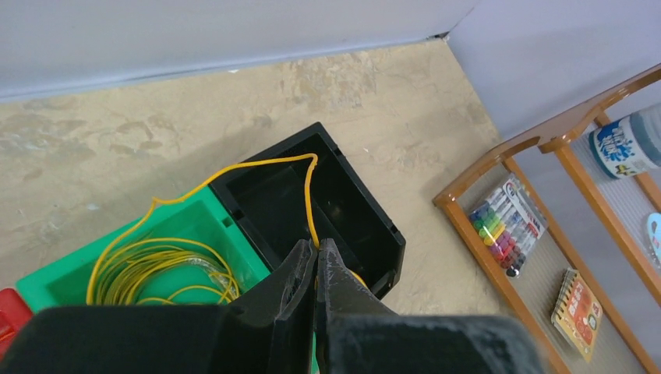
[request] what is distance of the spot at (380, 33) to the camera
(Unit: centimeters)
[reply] about 51.2 centimeters
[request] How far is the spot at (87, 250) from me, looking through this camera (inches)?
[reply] about 8.0 inches
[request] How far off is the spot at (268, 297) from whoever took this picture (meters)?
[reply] about 0.082 meters
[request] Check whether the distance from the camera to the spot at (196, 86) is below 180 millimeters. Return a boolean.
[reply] false
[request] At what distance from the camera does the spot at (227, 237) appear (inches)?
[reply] about 9.6 inches
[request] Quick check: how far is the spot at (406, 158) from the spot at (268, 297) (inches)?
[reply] about 15.9 inches
